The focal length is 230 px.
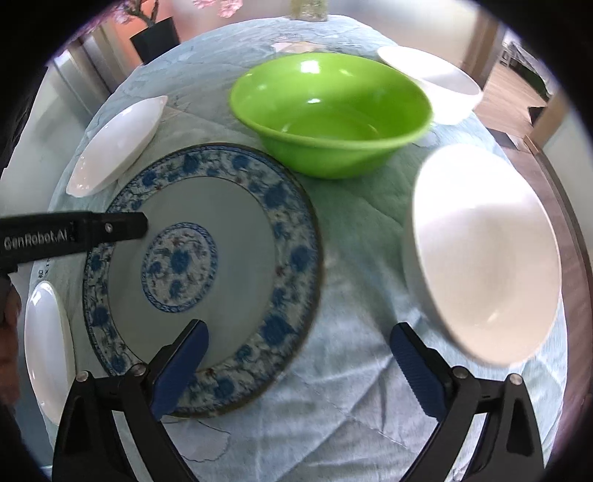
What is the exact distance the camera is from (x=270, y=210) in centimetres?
13.4

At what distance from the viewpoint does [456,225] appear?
0.129 m

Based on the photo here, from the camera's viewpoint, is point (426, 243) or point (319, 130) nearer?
point (426, 243)

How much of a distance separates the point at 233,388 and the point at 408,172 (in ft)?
0.582

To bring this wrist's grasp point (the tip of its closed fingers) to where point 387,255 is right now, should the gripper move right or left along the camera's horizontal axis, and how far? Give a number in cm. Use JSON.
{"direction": "right", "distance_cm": 5.1}

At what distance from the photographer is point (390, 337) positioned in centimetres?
10.8

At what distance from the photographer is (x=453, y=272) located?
0.390ft

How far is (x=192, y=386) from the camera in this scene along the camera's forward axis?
0.099 meters

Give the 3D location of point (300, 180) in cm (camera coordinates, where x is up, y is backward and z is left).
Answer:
(5.0, -14.7, -0.1)

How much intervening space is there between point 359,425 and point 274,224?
125mm

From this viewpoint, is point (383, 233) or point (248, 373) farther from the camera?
point (383, 233)

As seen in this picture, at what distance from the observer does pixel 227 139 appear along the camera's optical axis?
0.168 meters

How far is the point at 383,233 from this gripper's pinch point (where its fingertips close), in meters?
0.071

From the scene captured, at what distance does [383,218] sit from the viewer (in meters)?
0.134

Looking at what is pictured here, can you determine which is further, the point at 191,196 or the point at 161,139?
the point at 161,139

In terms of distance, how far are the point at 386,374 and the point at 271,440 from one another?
0.241 feet

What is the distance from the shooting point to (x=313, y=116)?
6.65 inches

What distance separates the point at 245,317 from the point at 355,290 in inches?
2.39

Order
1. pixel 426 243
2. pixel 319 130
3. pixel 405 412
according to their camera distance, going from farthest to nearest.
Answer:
pixel 319 130, pixel 426 243, pixel 405 412

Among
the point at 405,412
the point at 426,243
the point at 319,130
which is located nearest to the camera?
the point at 405,412

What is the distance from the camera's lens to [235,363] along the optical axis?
0.104 m

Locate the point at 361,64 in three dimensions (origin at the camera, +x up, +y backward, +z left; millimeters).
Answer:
(155, -130, -51)

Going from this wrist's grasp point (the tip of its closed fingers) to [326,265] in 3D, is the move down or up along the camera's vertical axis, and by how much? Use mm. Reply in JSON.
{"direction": "up", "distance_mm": 31}

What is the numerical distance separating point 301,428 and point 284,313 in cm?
6.6

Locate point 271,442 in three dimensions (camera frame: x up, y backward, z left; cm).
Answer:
(-10.3, -9.5, 1.5)

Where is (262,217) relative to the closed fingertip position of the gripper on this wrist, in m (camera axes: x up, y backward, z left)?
(0.059, -0.004, 0.022)

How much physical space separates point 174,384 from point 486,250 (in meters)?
0.197
